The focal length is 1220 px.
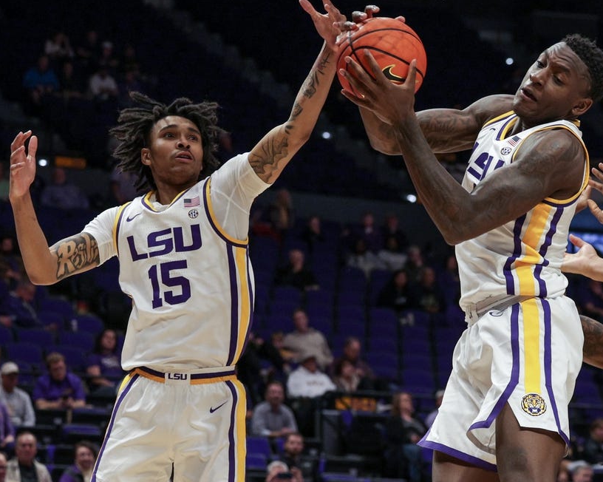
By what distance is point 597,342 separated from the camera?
5.09 m

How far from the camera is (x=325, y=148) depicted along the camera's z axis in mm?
21291

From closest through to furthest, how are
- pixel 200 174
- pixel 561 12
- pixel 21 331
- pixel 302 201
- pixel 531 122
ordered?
pixel 531 122 → pixel 200 174 → pixel 21 331 → pixel 302 201 → pixel 561 12

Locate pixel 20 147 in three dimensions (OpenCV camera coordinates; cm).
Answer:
(-120, -40, 522)

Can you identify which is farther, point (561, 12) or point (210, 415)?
point (561, 12)

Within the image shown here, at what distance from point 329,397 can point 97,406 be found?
2.59m

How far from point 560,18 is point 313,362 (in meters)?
13.2

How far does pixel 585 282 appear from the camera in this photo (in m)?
19.3

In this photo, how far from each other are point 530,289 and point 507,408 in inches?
18.1

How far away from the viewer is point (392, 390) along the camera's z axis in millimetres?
14548

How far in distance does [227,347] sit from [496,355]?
1294mm

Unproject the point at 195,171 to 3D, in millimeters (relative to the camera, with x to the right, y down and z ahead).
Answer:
(-472, -308, 5437)

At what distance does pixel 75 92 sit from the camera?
18.9 m

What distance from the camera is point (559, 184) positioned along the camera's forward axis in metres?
4.38

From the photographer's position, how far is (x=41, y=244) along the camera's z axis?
16.9 ft

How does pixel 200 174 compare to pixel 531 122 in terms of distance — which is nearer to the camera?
pixel 531 122

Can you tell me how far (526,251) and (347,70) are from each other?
0.93 m

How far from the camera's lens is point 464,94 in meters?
22.5

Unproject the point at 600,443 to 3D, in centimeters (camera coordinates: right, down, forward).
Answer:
(340, 231, 1379)

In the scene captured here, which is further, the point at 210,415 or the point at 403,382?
the point at 403,382

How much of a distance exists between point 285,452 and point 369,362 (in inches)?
144

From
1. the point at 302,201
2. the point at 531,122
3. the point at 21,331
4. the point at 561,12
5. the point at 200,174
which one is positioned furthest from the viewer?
the point at 561,12

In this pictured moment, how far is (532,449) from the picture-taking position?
4.15m
